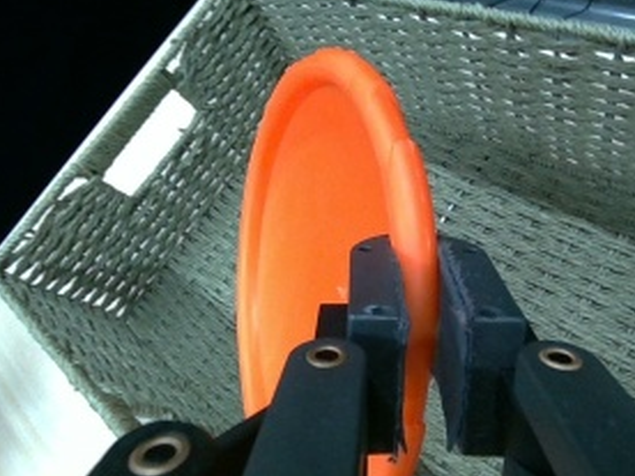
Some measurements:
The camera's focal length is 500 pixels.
* **pixel x=33, y=256 compared to pixel x=102, y=97, nearer:** Pixel x=33, y=256
* **camera distance pixel x=231, y=221 minus pixel x=438, y=104:** 81 mm
* **farther one between pixel x=484, y=300 and pixel x=631, y=444:** Pixel x=484, y=300
* **distance camera to pixel x=387, y=8:** 273 mm
* **pixel x=33, y=256 distance from pixel x=102, y=97:** 592 mm
